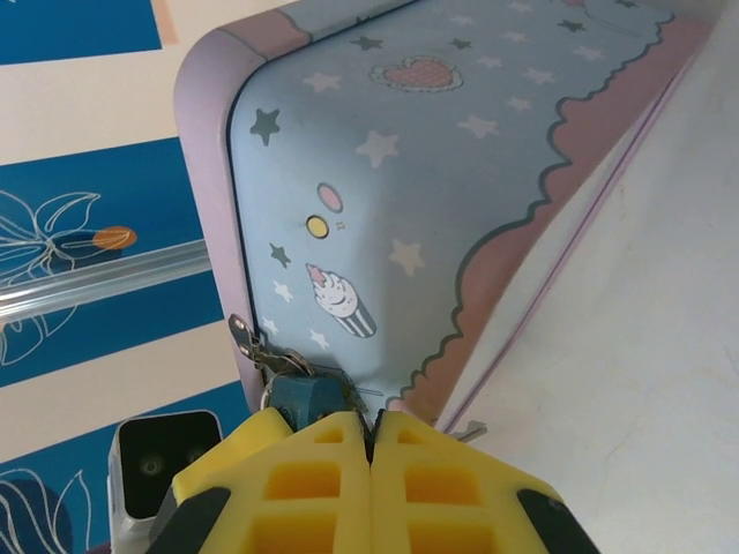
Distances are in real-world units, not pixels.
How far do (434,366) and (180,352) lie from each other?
2.333 feet

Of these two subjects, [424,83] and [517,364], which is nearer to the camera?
[424,83]

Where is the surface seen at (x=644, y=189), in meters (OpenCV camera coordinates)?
(0.099, -0.030, 0.159)

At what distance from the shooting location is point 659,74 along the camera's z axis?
10.5 cm

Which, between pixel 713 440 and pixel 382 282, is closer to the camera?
pixel 382 282

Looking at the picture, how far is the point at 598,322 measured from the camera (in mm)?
195

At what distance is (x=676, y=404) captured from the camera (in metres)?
0.171

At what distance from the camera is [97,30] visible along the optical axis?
16.64 inches

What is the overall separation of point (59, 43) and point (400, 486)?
0.520m

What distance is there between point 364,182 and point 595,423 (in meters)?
0.193

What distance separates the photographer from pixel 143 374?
696mm

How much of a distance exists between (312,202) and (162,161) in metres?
0.581

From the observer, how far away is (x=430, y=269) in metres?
0.079

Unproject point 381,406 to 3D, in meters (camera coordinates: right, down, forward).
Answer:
(0.004, 0.032, 0.109)

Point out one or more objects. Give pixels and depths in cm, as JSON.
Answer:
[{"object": "padlock", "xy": [304, 399], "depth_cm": 11.5}]

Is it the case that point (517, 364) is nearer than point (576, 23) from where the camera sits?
No

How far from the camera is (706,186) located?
5.51 inches

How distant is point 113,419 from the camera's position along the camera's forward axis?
2.164ft
